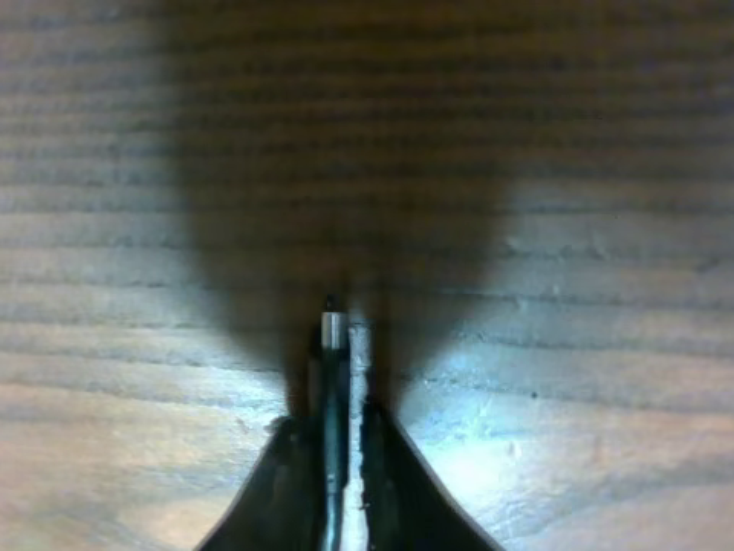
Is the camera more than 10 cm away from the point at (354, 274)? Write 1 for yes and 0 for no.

0

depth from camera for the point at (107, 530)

12.1 cm.

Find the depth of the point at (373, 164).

6.8 cm.

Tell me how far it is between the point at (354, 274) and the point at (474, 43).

3.6 cm.

